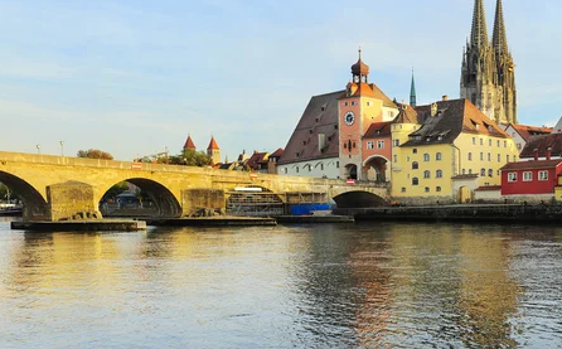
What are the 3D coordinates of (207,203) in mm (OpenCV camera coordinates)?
(-7335, 2884, 67597)

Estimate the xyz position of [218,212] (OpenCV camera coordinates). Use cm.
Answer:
(-624, 379, 6800)

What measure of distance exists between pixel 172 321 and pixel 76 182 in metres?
43.2

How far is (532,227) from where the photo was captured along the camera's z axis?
5536cm

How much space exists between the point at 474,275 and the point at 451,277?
47.5 inches

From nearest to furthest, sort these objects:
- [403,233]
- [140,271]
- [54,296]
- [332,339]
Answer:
1. [332,339]
2. [54,296]
3. [140,271]
4. [403,233]

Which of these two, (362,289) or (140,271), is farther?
(140,271)

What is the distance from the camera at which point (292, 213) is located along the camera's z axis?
254ft

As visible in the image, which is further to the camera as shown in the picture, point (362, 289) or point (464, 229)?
point (464, 229)

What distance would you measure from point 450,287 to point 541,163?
54.4 meters

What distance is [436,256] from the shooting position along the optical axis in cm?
3149

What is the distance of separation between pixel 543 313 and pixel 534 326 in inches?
71.5

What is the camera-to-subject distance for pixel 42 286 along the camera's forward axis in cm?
2257

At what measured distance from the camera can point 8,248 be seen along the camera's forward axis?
126ft

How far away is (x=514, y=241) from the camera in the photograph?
40.3m

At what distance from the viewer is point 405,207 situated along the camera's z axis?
3126 inches

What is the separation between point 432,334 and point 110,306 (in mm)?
8955

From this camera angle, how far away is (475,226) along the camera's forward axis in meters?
60.1

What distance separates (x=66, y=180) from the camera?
56837 mm

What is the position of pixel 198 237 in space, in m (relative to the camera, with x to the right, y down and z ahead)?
(-5.74, 4.39, 47.33)

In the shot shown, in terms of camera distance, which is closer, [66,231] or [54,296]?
[54,296]

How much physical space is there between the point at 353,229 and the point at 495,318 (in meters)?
40.5

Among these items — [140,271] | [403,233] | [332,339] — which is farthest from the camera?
[403,233]
